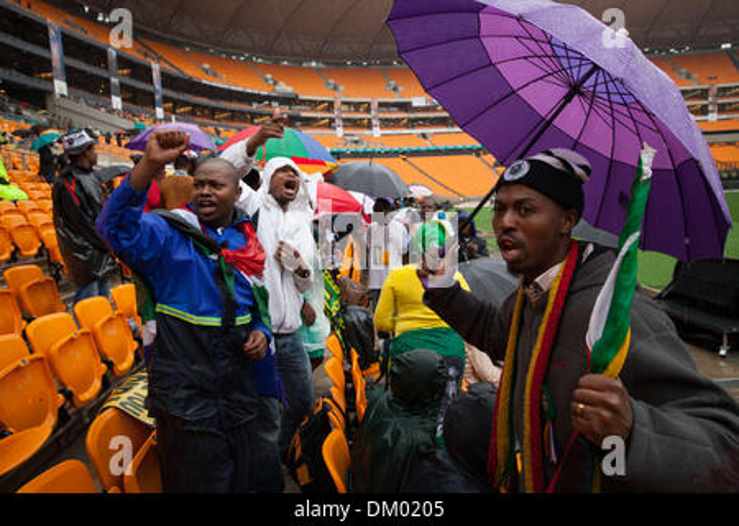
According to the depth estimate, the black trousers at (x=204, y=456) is one hundred fifty-three centimetres from the camera.
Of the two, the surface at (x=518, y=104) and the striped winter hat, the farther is the surface at (x=518, y=104).
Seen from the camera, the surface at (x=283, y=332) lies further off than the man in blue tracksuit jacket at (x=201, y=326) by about sixty centimetres.
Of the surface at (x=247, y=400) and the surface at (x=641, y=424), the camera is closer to the surface at (x=641, y=424).
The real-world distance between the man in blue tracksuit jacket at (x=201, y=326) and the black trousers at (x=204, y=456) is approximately forty-five centimetres.
